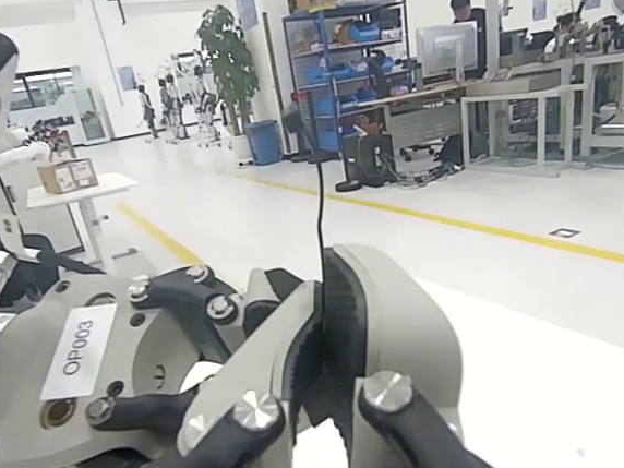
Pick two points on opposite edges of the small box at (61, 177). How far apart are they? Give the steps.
Actual size: about 29.4 cm
Opposite edges: (41, 181), (94, 172)
Size in pixels = sqrt((94 - 41)^2 + (181 - 172)^2) = 54 px
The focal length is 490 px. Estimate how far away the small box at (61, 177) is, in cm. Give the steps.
Depth = focal length * actual size / size in pixels = 490 * 29.4 / 54 = 266.8 cm
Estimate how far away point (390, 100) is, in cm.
417.3
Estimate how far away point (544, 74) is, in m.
3.902
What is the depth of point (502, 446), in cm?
44.5
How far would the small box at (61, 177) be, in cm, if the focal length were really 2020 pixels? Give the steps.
Depth = focal length * actual size / size in pixels = 2020 * 29.4 / 54 = 1099.8 cm
